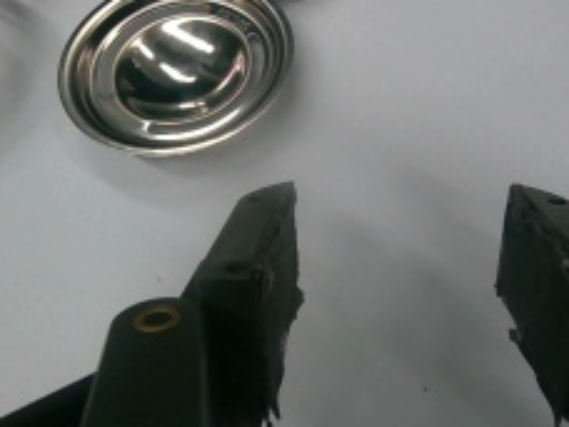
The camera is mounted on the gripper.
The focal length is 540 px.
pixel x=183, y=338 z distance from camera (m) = 0.069
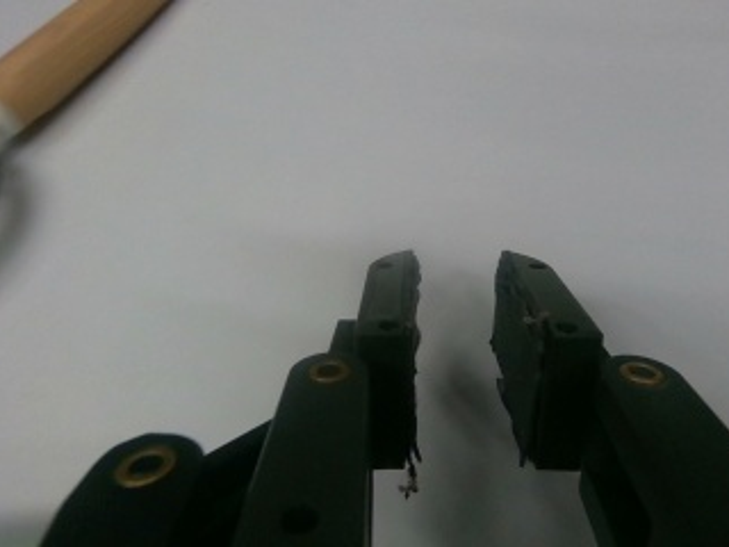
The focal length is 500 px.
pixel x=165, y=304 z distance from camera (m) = 0.145
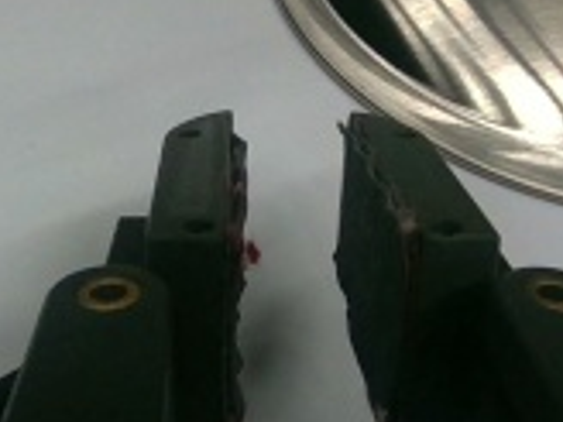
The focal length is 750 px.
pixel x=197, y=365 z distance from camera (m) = 0.074
